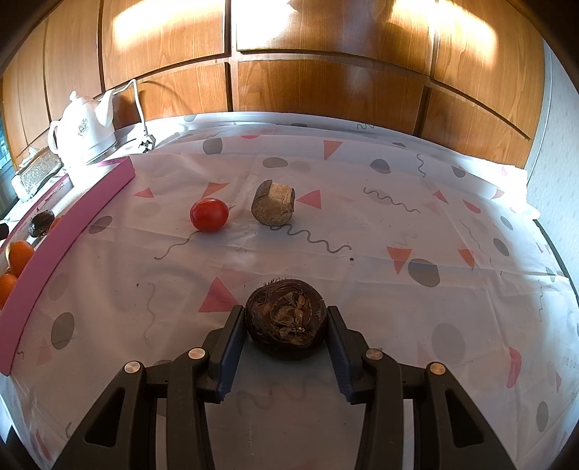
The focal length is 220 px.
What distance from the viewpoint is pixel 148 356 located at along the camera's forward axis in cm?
9.7

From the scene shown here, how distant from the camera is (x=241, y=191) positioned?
215mm

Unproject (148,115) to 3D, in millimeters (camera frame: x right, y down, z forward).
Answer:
(-325, -328, 382)

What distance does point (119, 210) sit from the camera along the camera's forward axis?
18.8 centimetres

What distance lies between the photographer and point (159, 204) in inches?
7.69

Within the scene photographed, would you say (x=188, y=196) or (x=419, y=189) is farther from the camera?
(x=419, y=189)

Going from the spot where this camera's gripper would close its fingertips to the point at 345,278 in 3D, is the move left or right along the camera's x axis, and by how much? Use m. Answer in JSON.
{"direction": "right", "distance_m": 0.039}

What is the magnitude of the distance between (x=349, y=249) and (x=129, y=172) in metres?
0.277

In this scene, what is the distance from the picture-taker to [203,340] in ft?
0.358

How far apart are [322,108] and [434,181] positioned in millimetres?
246

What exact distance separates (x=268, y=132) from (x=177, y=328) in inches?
13.01

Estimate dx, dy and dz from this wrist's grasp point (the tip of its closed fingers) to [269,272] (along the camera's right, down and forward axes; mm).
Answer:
(-11, -23, 16)

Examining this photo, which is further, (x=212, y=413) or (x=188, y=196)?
(x=188, y=196)

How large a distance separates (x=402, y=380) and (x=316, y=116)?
424 millimetres

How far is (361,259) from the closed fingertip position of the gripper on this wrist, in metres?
0.069

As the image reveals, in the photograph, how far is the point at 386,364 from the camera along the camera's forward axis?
6.7 cm

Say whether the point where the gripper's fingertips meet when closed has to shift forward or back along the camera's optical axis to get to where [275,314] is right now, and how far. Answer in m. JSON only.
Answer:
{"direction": "back", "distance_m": 0.028}

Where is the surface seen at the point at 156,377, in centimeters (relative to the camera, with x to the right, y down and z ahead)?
(-4.7, 4.6, 6.3)

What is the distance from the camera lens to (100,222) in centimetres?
17.4

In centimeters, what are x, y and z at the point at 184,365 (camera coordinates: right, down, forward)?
(-3.6, 4.0, 6.7)

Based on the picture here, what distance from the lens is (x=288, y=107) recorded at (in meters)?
0.365

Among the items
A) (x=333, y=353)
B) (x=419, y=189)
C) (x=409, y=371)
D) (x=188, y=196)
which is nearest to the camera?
(x=409, y=371)

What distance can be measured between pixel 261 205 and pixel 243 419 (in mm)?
141

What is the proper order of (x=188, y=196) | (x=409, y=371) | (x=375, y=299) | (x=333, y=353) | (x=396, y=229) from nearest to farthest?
(x=409, y=371)
(x=333, y=353)
(x=375, y=299)
(x=396, y=229)
(x=188, y=196)

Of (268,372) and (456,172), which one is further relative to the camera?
(456,172)

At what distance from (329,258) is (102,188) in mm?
253

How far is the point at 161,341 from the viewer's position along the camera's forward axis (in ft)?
0.343
